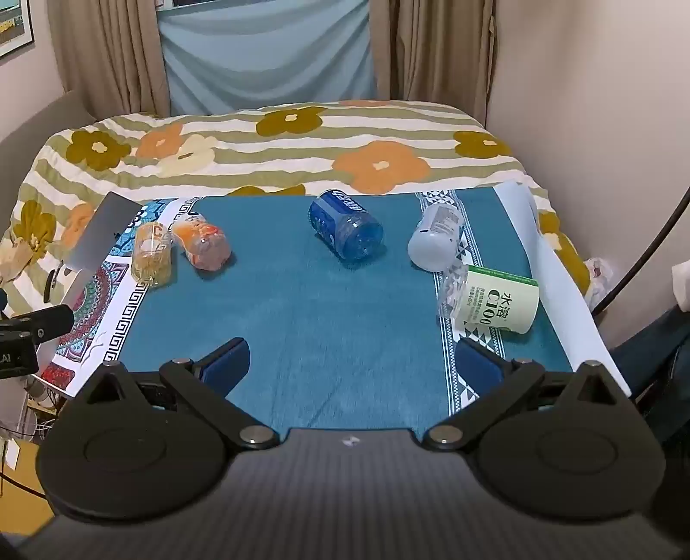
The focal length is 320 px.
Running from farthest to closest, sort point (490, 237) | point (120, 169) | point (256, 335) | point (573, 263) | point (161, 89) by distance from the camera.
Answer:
point (161, 89) > point (120, 169) > point (573, 263) > point (490, 237) > point (256, 335)

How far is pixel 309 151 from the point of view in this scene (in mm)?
1000

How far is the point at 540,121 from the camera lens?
93.8 centimetres

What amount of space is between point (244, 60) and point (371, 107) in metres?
0.774

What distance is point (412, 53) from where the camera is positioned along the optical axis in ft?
4.108

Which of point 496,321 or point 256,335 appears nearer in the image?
point 496,321

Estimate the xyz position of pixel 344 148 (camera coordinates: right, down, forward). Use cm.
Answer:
(-1.5, -37.7, 100.3)

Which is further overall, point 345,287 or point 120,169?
point 120,169

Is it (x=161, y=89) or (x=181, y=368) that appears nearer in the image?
(x=181, y=368)

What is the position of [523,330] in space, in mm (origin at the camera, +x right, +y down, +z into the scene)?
(186, 70, 303)

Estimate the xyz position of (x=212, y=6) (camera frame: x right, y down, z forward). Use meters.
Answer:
(-0.684, -1.294, 1.107)

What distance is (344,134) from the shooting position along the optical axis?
3.473ft

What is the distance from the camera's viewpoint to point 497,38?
1.060 metres

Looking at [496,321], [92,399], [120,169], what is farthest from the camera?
[120,169]

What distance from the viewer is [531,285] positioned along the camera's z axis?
0.990 ft

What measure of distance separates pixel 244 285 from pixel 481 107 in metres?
1.449

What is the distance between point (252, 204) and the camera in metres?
0.518

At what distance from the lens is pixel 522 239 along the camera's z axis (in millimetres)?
428

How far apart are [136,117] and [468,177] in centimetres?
159.5

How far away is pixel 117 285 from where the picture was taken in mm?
404

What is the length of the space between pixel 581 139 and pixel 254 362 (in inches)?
40.83

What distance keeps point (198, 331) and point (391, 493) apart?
14.52 inches

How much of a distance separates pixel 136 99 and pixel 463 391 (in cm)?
189.0
